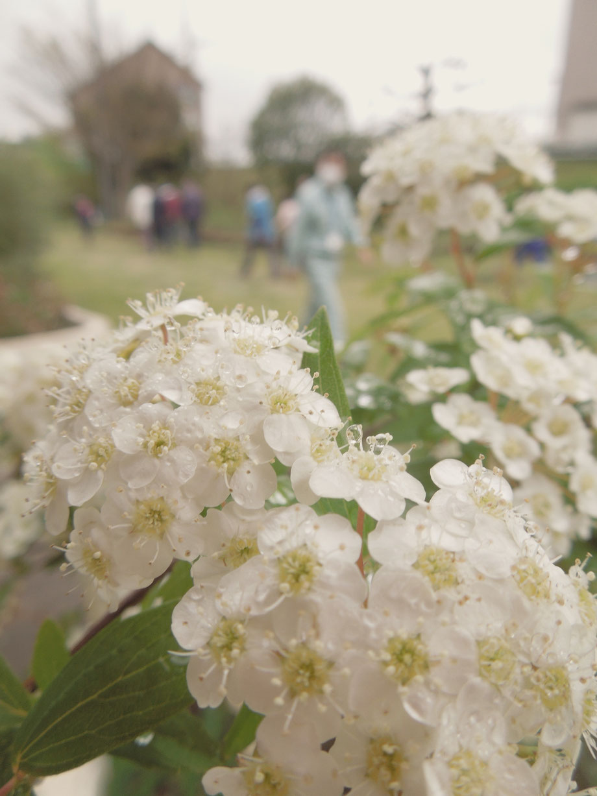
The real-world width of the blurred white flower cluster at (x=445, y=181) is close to 3.7 centimetres.
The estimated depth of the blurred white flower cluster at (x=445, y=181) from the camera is 13.9 centimetres.
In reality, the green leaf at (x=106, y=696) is 1.4 centimetres wide.
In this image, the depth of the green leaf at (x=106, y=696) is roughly 9.7 centimetres.
